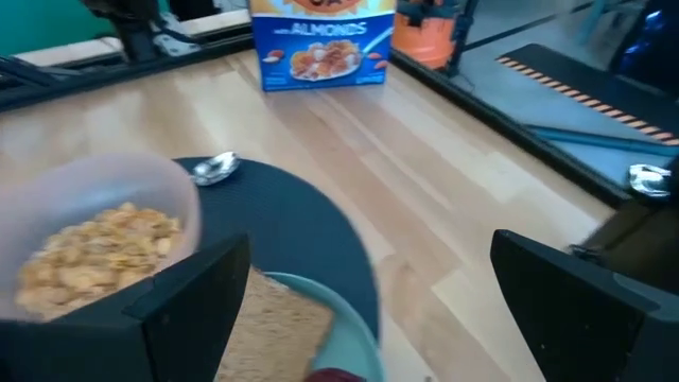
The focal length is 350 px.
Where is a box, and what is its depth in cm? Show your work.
Position in the image: (321, 37)
Endpoints: (256, 45), (389, 45)
Apparent size = 389 - 256 = 133 px
True size: about 19.3 cm
Depth = focal length * true size / apparent size = 350 * 19.3 / 133 = 50.8 cm
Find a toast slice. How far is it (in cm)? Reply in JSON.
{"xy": [283, 322], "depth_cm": 26.7}
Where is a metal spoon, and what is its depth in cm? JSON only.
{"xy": [213, 170], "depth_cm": 39.9}
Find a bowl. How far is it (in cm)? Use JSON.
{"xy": [88, 186], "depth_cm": 34.2}
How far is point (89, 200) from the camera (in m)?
0.346
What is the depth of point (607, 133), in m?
1.846
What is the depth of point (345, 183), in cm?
40.7
